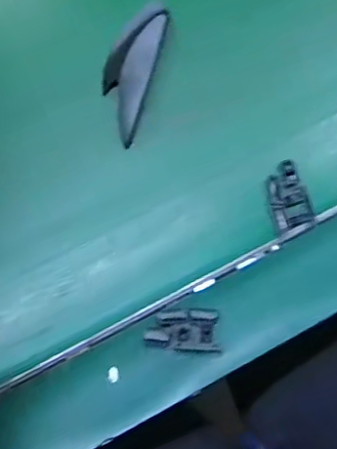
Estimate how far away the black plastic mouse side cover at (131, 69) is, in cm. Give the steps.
Edge pixels: (166, 8), (122, 146)
Physical size ≈ 9.2 cm
Size in pixels = √((166 − 122)² + (146 − 8)²) = 145 px
Focal length ≈ 600 px
Depth = focal length × physical size / size in pixels = 600 × 9.2 / 145 = 38.1 cm
